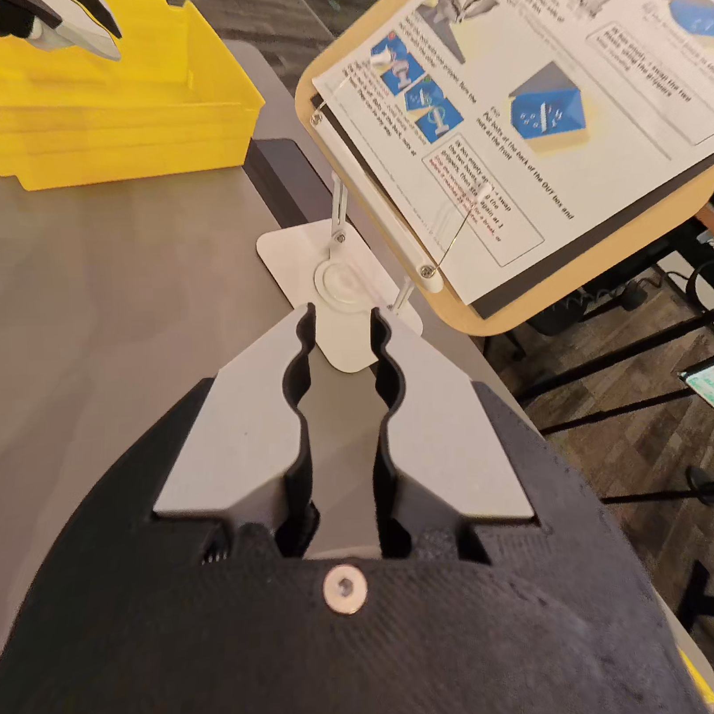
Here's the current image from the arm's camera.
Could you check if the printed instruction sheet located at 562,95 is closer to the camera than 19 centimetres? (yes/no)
no
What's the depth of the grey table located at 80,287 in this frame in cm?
35.3 centimetres from the camera.
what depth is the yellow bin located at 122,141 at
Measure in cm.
The camera is 37.8 centimetres from the yellow bin located at 122,141.
